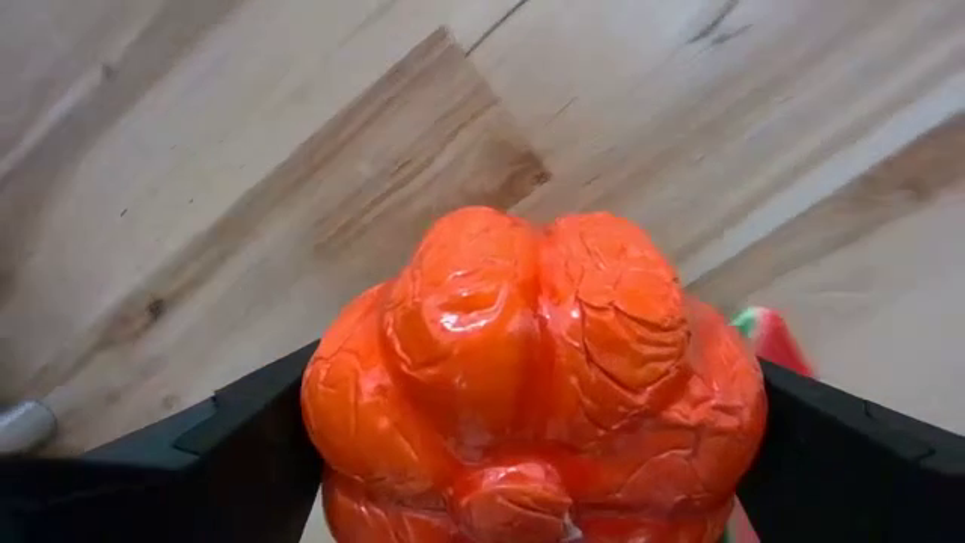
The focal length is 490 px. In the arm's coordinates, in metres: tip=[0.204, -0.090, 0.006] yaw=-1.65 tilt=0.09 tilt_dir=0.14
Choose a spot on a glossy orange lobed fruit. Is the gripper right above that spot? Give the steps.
Glossy orange lobed fruit: pixel (526, 362)
Where the gripper would land: (530, 360)
Gap right in the image ≈ -0.004 m
Gap up in the image ≈ 0.020 m
Image right, in the arm's axes = (cos(yaw), sin(yaw)) = (cos(-1.65), sin(-1.65)) = (-0.079, -0.997)
Image up, in the arm's axes = (-sin(yaw), cos(yaw)) = (0.997, -0.079)
Move = gap right × image right + gap up × image up = -0.004 × (-0.079, -0.997) + 0.020 × (0.997, -0.079) = (0.020, 0.002) m
New position = tip + move = (0.204, -0.090) + (0.020, 0.002) = (0.224, -0.088) m
Distance to move = √(0.020² + 0.002²) = 0.02010 m
Lined up (within 0.02 m)? 0.02010 ≥ 0.02, so no
